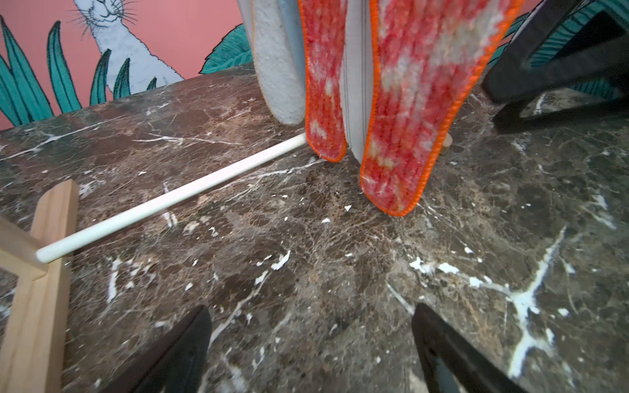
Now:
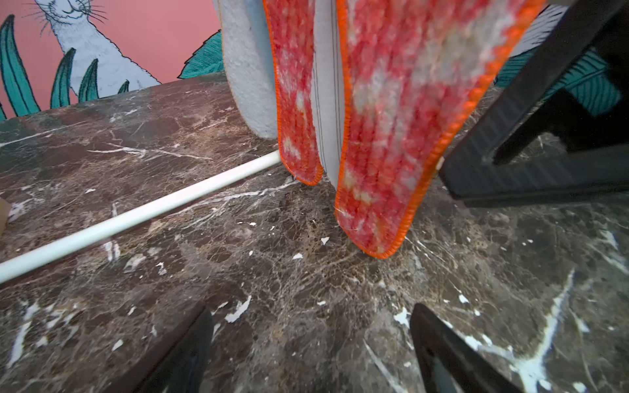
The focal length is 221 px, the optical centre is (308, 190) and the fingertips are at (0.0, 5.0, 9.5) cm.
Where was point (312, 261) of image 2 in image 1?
[338, 224]
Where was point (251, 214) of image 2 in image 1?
[283, 188]
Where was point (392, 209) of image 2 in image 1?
[411, 170]
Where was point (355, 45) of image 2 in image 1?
[385, 37]
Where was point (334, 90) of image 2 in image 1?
[361, 75]
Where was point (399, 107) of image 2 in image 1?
[420, 84]
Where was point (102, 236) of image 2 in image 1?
[159, 208]
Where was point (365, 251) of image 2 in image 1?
[386, 211]
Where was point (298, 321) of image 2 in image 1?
[330, 268]
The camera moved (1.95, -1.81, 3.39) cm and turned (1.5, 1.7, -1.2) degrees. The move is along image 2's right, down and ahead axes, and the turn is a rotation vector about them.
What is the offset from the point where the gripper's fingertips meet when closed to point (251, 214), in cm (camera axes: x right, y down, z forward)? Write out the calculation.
Same point in image 1: (283, 188)
Lens distortion: small
Without the rotation = (283, 188) rotated by (-1.5, -1.7, 1.2) degrees = (276, 193)
Parallax in x = 276 - 251 = 25 px
Pixels from centre = 276 - 308 = -32 px
Depth = (focal length × move right - pixels from centre × move ahead) / parallax = (221 × 1.95 - (-32) × 3.39) / 25 = (430.95 - (-108.48)) / 25 = 539.43 / 25 = 21.6 cm
Right of the camera = (x - centre x) × depth / focal length = (251 - 308) × 21.6 / 221 = -5.6 cm
Down from the camera = (y - centre y) × depth / focal length = (214 - 190) × 21.6 / 221 = 2.3 cm
Offset = (right, down, depth) - fingertips = (-5.6, 2.3, 21.6) - (0.0, 5.0, 9.5) = (-5.6, -2.7, 12.1) cm
Would closing now pinch that exact spot? no
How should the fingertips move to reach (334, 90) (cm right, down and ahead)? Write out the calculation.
Same point in image 1: (361, 75)
Lens distortion: small
Without the rotation = (361, 75) rotated by (-1.5, -1.7, 1.2) degrees = (356, 84)
Parallax in x = 356 - 334 = 22 px
Pixels from centre = 356 - 308 = 48 px
Depth = (focal length × move right - pixels from centre × move ahead) / parallax = (221 × 1.95 - 48 × 3.39) / 22 = (430.95 - 162.72) / 22 = 268.23 / 22 = 12.2 cm
Right of the camera ≈ 1.4 cm
Down from the camera ≈ -5.2 cm
Offset = (right, down, depth) - fingertips = (1.4, -5.2, 12.2) - (0.0, 5.0, 9.5) = (1.4, -10.2, 2.7) cm
Would closing now pinch that exact spot? no
